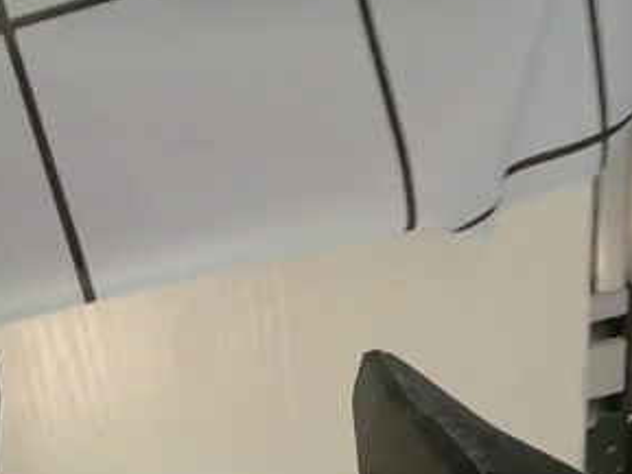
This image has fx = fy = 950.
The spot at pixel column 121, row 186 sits 21.4 cm from the camera.
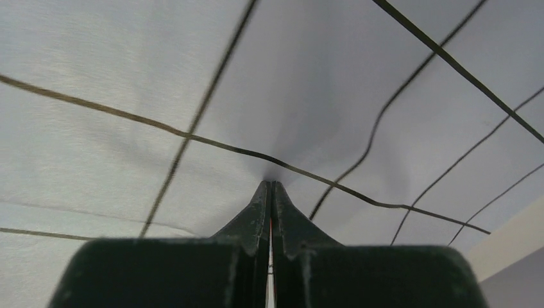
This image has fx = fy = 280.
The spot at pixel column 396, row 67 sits 13.8 cm from the camera.
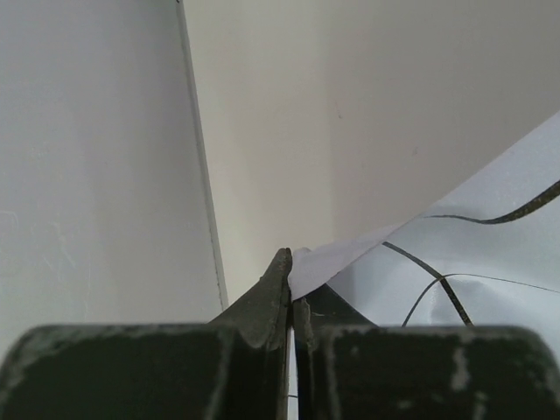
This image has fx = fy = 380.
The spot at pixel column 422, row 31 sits 26.5 cm from the camera.
